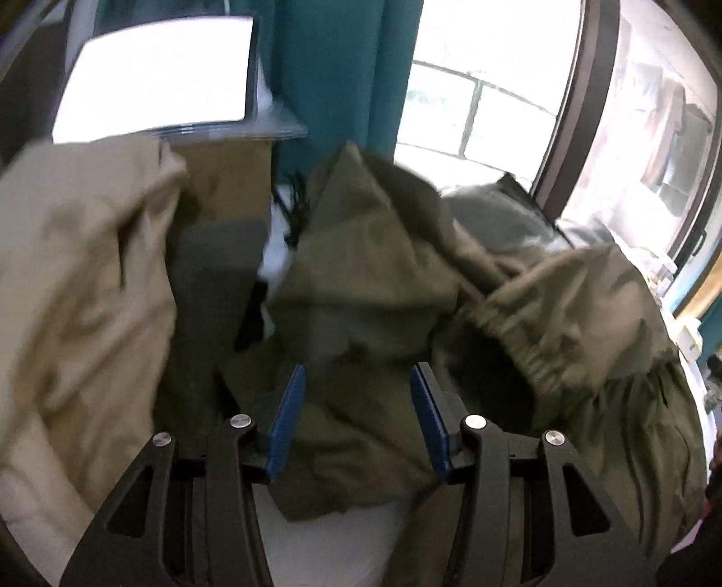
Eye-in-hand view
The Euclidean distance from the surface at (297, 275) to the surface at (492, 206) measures 279 millimetres.
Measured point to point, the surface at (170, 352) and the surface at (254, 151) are 180 millimetres apart.
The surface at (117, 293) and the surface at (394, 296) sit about 165 millimetres from each other.
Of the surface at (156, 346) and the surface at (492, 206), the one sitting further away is the surface at (492, 206).
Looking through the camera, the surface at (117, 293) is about 101 millimetres away.
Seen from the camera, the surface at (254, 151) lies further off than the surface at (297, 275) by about 40 millimetres.
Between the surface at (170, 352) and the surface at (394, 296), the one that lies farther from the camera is the surface at (394, 296).
